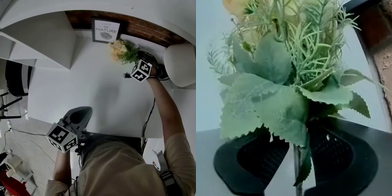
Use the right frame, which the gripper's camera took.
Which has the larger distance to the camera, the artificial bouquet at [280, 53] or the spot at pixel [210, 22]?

The spot at pixel [210, 22] is further away.

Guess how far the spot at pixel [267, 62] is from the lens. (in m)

The camera is 0.088 metres from the spot at pixel [267, 62].

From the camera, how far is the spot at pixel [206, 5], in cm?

10.1 centimetres, roughly.

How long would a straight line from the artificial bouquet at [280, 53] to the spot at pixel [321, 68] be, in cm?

3.3 centimetres

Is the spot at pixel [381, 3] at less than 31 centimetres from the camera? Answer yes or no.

yes

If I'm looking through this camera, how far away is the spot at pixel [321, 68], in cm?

About 8.7 centimetres.

